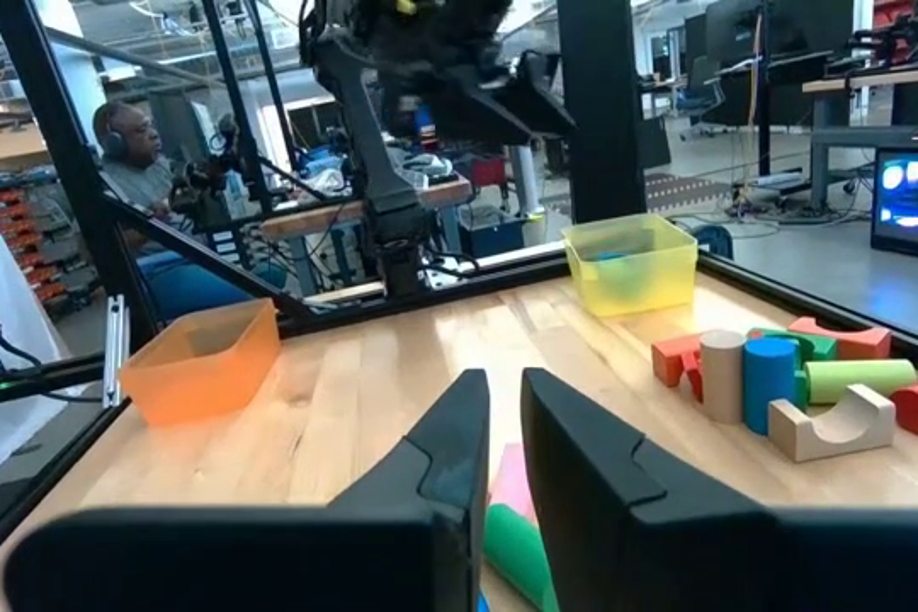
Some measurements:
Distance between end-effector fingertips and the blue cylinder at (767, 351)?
Estimated at 0.321 m.
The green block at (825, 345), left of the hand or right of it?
Confirmed: right.
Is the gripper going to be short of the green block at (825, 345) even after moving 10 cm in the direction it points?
Yes.
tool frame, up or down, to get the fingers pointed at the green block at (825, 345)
In the gripper's frame, pointing straight at the green block at (825, 345) requires the gripper to move down.
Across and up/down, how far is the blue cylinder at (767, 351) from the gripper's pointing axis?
Shift 0.198 m to the right and 0.099 m down.
